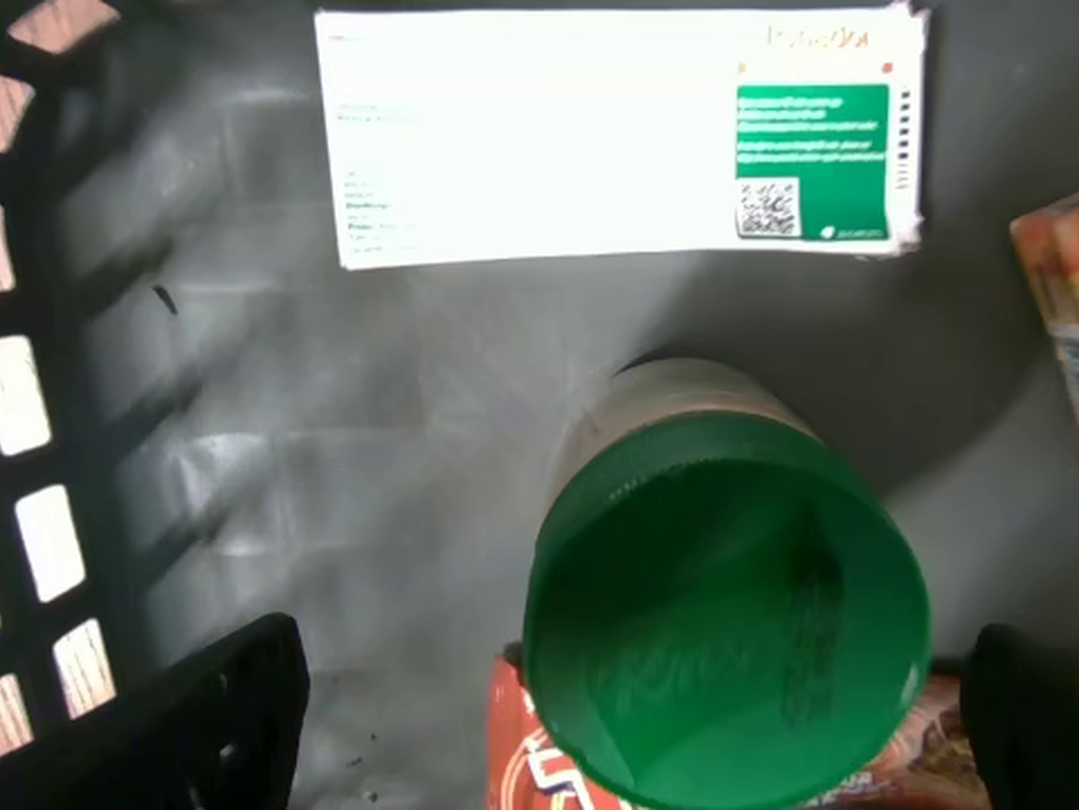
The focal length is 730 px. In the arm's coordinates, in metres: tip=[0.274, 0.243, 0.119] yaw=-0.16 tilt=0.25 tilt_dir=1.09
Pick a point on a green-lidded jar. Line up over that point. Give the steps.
Green-lidded jar: at (727, 606)
Where the gripper would land: (628, 647)
Error right in the picture ≈ 0.013 m
Error up in the picture ≈ 0.006 m
Picture right, in the arm's axes = (cos(yaw), sin(yaw)) = (cos(-0.16), sin(-0.16)) = (0.987, -0.159)
Picture up, in the arm's axes = (-sin(yaw), cos(yaw)) = (0.159, 0.987)
Move = error right · picture right + error up · picture up = 0.013 · (0.987, -0.159) + 0.006 · (0.159, 0.987) = (0.014, 0.004) m
Target = tip + move = (0.274, 0.243) + (0.014, 0.004) = (0.288, 0.247) m
Length of the move = √(0.014² + 0.004²) = 0.015 m
Lined up before the move (within 0.02 m)? 0.015 < 0.02, so yes
